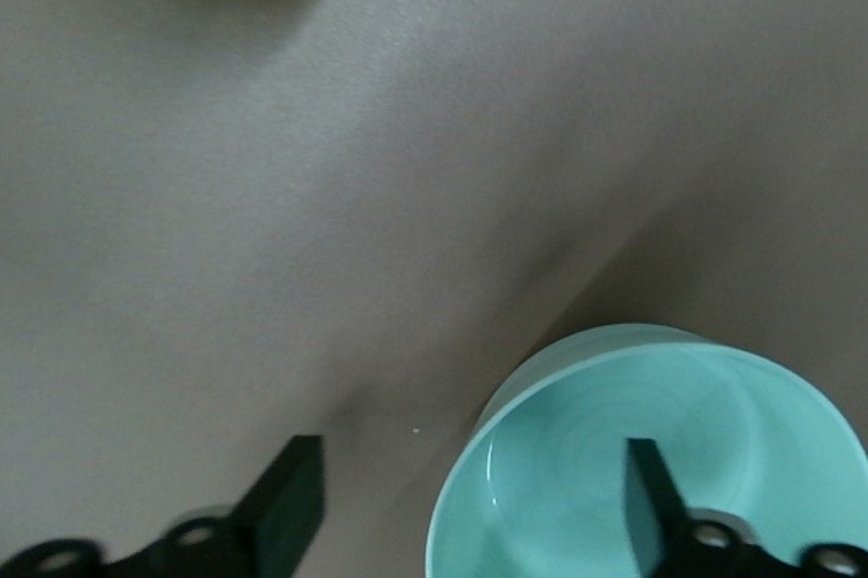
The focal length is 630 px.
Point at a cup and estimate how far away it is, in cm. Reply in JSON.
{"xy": [530, 527], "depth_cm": 19.7}
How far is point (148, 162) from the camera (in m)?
0.171
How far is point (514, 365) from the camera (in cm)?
19.0
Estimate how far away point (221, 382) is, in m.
0.185
